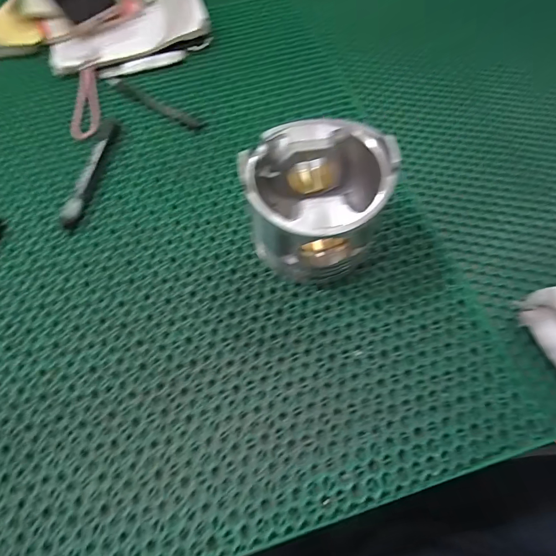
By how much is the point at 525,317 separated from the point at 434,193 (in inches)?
5.91

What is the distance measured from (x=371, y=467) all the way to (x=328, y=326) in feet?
0.363

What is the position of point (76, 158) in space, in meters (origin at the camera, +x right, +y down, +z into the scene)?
(-0.228, -0.135, 0.396)

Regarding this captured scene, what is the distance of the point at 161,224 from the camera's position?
1.162 feet

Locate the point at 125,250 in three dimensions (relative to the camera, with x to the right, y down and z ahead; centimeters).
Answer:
(-14.9, -2.7, 34.2)

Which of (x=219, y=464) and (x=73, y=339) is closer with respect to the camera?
(x=219, y=464)

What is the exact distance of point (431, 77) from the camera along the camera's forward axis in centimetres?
43.8

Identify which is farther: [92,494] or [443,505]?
[443,505]

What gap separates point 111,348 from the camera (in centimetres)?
30.1

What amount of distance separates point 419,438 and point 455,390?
49 millimetres

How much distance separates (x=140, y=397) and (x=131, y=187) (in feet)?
0.716

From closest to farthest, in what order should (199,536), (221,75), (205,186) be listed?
1. (199,536)
2. (205,186)
3. (221,75)

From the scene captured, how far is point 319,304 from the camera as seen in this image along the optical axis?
31.3 centimetres

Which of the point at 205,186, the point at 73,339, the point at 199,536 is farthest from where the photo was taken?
the point at 205,186

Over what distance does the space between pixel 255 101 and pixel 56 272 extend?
29.3 cm

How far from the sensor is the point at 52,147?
0.402m

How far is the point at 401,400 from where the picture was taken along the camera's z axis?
277 mm

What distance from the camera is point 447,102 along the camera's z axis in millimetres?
415

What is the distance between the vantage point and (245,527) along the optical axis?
0.246m

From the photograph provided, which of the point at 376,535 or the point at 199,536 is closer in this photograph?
the point at 199,536

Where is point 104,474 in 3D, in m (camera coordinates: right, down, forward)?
(-0.130, 0.147, 0.262)

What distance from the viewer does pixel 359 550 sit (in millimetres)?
388

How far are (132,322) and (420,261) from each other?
0.268 meters
